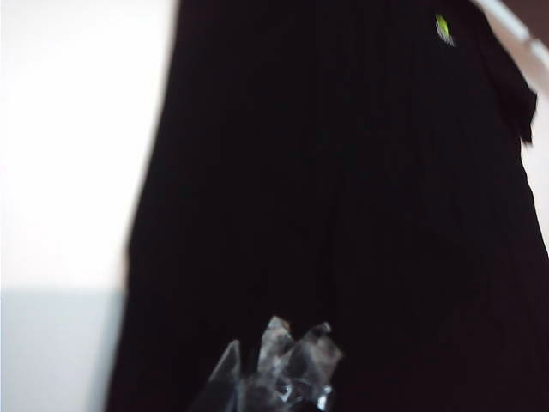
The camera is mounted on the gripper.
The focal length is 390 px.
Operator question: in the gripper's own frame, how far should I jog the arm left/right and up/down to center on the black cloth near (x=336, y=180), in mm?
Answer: 47 mm right, 41 mm down
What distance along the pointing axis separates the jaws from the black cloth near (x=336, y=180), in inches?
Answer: about 7.5 in
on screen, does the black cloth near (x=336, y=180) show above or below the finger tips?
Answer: above
